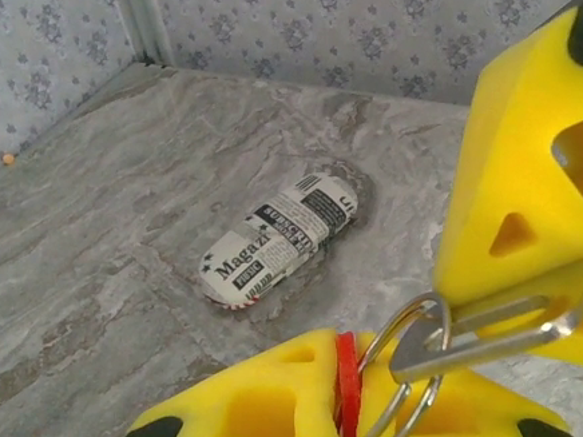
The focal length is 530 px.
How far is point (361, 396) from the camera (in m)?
0.068
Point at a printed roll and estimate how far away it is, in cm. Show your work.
Pixel: (284, 241)
Endpoints: (208, 294), (345, 182)
Size in pixels = √((345 - 208)² + (294 - 182)²) = 177 px
Actual size ≈ 15.9 cm
Depth = focal length · actual size / size in pixels = 530 · 15.9 / 177 = 47.6 cm
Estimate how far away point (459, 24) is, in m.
0.651
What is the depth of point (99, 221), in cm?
52.0
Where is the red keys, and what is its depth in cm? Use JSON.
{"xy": [344, 380], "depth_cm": 7.2}
